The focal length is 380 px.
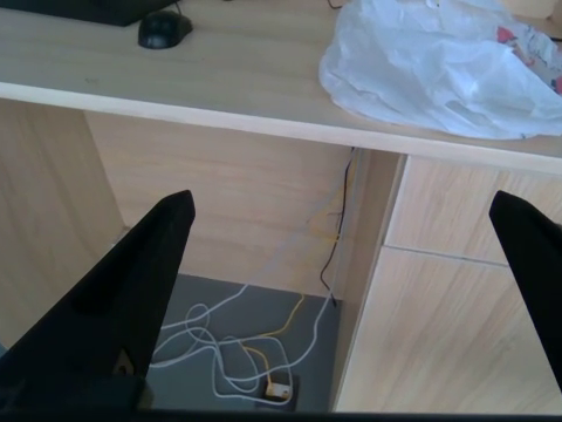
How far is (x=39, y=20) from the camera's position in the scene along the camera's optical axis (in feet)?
1.899

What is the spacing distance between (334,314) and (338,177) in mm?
521

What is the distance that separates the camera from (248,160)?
100.8 centimetres

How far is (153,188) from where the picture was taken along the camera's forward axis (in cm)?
114.8

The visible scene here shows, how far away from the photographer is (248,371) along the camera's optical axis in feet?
3.859

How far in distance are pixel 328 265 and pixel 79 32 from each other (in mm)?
886

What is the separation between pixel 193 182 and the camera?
1.105 meters

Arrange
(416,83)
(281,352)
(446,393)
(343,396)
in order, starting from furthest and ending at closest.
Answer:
(281,352) → (343,396) → (446,393) → (416,83)

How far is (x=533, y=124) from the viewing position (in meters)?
0.315

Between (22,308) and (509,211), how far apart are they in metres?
1.130

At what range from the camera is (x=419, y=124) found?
35.3 centimetres

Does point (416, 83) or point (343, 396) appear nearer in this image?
point (416, 83)

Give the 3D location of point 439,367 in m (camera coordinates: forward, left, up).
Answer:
(0.610, -0.265, -0.260)

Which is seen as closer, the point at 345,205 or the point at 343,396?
the point at 343,396

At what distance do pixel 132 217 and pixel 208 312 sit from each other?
15.60 inches

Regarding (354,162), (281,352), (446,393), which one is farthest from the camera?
(281,352)

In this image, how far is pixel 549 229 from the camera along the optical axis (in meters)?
0.099

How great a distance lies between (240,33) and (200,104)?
22.8 centimetres

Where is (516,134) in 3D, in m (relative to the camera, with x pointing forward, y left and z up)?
(0.332, -0.217, 0.071)

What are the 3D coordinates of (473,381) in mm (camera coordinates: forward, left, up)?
(619, -330, -292)

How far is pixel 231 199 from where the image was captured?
3.667ft

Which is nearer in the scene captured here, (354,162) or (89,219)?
(354,162)

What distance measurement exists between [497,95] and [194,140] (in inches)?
32.00
